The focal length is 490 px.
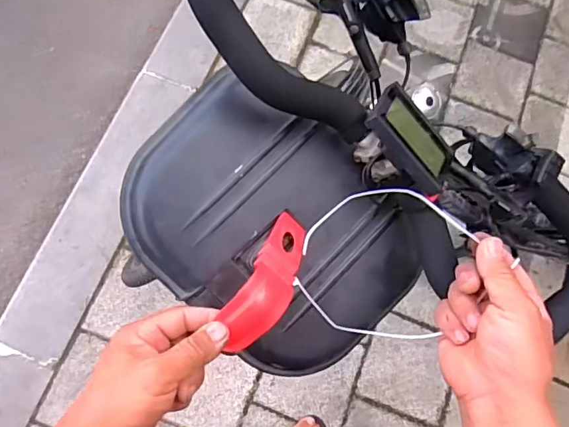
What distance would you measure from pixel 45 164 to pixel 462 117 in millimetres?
1408

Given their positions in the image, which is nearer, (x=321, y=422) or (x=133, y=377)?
(x=133, y=377)

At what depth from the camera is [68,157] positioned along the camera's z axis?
1.669 m

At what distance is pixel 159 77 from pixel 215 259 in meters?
1.223

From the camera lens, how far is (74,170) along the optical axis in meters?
1.658

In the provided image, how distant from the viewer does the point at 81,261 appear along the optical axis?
4.469ft

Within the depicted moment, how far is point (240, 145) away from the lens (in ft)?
1.640

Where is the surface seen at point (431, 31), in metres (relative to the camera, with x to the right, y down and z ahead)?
(0.501, -0.621, 1.696)

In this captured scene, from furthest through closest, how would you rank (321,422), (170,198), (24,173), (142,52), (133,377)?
(142,52) > (24,173) > (321,422) > (170,198) > (133,377)

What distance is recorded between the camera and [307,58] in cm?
163.6

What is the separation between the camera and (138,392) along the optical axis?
13.92 inches

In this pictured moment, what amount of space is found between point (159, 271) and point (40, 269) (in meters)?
0.992

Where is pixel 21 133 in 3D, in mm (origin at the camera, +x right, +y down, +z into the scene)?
(-924, -279, 1712)

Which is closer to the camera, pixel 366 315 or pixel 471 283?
pixel 471 283

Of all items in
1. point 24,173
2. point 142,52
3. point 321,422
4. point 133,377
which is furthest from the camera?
point 142,52

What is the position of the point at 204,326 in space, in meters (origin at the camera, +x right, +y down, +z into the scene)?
(-0.068, 0.095, 0.411)

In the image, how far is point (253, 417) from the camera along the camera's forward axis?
50.42 inches

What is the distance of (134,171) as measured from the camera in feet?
1.612

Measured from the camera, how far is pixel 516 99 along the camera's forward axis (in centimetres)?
166.6

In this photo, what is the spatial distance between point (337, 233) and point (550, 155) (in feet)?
0.786

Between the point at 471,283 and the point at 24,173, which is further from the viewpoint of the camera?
the point at 24,173

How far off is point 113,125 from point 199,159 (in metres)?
1.136

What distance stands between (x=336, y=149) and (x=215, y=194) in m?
0.140
